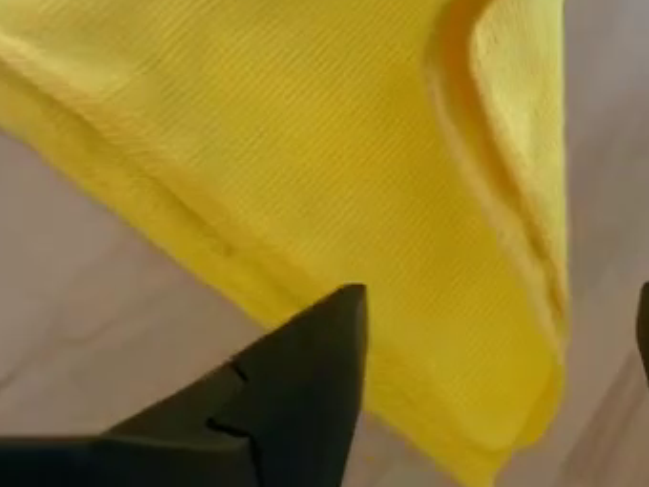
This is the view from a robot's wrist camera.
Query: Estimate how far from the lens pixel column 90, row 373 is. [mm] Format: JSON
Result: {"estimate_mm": 164}
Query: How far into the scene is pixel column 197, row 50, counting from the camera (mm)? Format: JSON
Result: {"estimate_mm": 174}
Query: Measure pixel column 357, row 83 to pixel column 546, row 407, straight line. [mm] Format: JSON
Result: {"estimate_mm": 108}
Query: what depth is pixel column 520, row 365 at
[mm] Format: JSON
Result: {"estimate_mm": 171}
